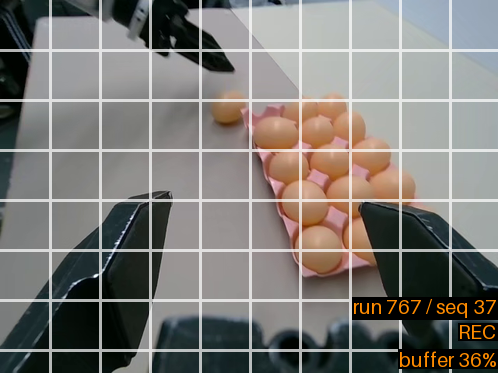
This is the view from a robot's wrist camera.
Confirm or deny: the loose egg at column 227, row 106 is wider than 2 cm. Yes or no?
Yes

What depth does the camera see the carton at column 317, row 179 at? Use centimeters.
29.8

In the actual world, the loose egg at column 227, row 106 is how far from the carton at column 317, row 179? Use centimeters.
15.5

